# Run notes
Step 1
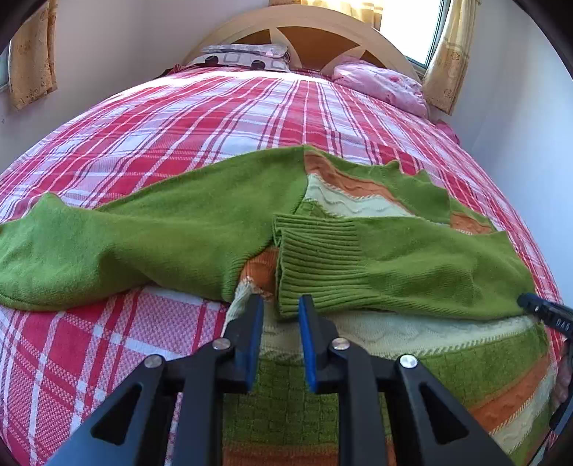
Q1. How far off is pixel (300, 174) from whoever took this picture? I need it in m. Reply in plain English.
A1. It's about 0.214 meters away.

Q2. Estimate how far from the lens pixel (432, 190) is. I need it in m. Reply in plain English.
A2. About 0.227 meters.

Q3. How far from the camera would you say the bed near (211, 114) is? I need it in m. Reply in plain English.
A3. Maybe 0.325 meters.

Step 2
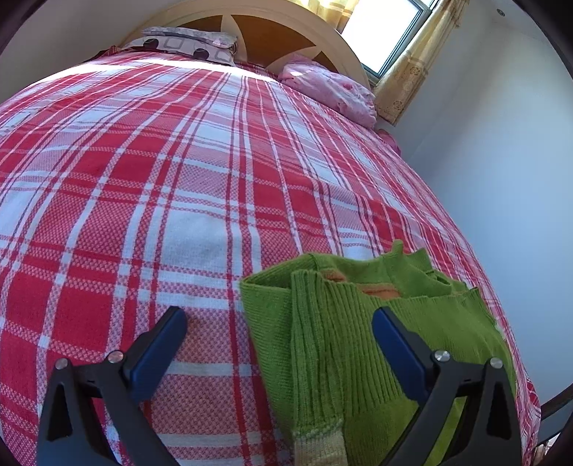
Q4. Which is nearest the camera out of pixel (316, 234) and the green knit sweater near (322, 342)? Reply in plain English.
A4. The green knit sweater near (322, 342) is in front.

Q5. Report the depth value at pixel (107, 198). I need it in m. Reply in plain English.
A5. Roughly 0.121 meters.

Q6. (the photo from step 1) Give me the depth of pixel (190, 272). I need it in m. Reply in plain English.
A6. Approximately 0.114 meters.

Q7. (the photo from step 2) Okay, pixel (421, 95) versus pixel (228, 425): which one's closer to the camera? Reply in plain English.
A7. Pixel (228, 425).

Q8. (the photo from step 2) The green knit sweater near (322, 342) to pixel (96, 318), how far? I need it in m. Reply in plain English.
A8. Around 0.114 meters, point to point.

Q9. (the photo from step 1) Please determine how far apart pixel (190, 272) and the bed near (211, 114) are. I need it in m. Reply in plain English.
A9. Best guess: 0.314 meters.

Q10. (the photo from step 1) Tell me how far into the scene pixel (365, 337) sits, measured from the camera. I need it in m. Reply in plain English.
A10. Roughly 0.114 meters from the viewpoint.

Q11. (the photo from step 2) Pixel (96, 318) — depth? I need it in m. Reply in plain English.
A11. I'd estimate 0.076 meters.

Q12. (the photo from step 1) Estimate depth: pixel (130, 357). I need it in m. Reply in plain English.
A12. Roughly 0.084 meters.

